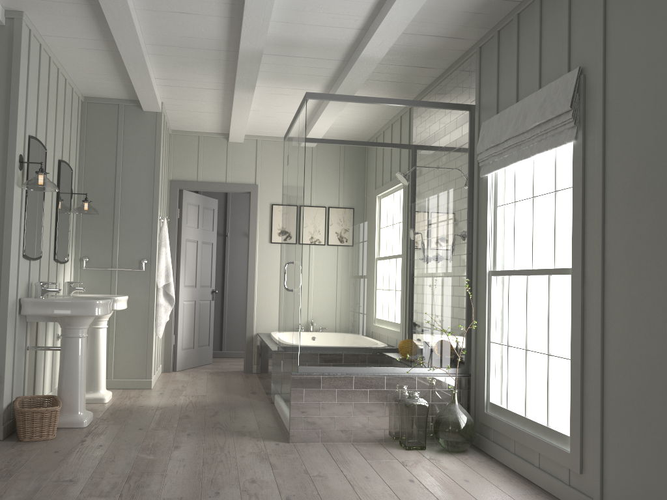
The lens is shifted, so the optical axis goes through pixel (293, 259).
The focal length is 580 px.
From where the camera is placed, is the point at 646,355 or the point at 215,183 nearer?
the point at 646,355

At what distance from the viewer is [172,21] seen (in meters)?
3.85

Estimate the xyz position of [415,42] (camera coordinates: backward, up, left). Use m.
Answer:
(-4.07, 1.53, -0.87)

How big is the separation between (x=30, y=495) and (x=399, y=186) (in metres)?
2.87

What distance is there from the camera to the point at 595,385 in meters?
2.68

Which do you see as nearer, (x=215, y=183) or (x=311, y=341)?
(x=311, y=341)

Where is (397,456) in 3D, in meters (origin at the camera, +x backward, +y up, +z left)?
(-3.57, -1.23, -0.65)

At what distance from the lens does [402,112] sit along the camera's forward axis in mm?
4025

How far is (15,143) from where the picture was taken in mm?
3736

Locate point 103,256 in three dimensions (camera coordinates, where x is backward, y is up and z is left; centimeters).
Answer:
(-550, 2, 182)

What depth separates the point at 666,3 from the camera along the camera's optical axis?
2342 millimetres

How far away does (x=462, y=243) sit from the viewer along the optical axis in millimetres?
4053

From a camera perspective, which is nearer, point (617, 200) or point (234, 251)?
point (617, 200)

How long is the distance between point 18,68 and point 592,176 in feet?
11.4

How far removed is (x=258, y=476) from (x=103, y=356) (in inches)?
91.3

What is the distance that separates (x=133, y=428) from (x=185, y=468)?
0.97m

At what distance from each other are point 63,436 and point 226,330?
420 centimetres

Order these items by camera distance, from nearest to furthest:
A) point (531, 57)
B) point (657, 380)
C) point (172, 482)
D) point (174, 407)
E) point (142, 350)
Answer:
point (657, 380), point (172, 482), point (531, 57), point (174, 407), point (142, 350)

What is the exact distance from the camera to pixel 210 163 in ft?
22.0

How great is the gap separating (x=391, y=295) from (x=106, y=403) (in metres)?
2.59

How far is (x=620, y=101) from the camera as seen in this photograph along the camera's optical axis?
2.59 m

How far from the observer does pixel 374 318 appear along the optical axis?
3.94 m

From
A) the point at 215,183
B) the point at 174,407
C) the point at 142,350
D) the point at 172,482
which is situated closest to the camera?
the point at 172,482
